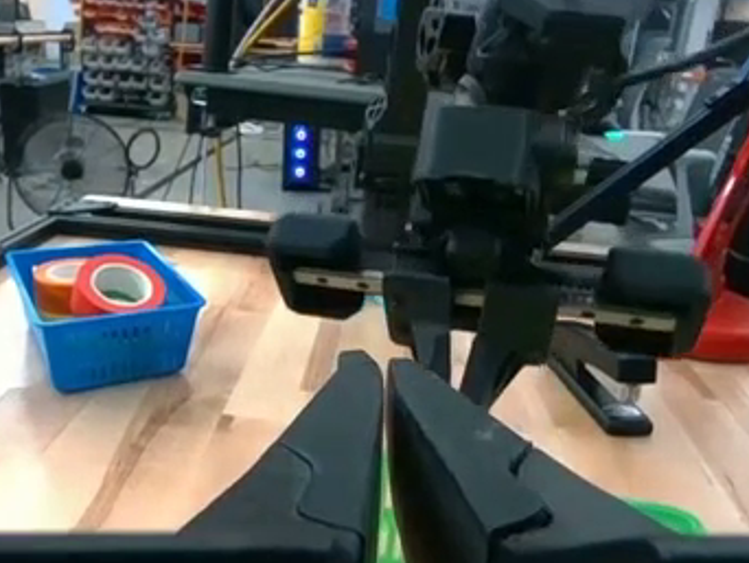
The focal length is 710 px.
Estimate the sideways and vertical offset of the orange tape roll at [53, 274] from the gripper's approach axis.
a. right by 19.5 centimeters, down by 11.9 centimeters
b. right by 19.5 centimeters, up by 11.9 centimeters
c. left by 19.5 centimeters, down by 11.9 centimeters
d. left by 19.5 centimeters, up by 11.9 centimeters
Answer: c. left by 19.5 centimeters, down by 11.9 centimeters
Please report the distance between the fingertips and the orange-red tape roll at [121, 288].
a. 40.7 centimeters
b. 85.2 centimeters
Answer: a. 40.7 centimeters
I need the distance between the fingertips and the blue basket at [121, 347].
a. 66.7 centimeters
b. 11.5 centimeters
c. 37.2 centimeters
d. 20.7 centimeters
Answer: c. 37.2 centimeters
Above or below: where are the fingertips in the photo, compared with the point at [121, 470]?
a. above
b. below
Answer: a. above
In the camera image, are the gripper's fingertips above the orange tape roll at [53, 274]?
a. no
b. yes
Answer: a. no
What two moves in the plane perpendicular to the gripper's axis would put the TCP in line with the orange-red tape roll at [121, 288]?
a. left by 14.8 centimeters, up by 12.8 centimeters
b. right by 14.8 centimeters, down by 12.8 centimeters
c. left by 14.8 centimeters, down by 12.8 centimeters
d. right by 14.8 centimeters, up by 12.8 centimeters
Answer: c. left by 14.8 centimeters, down by 12.8 centimeters
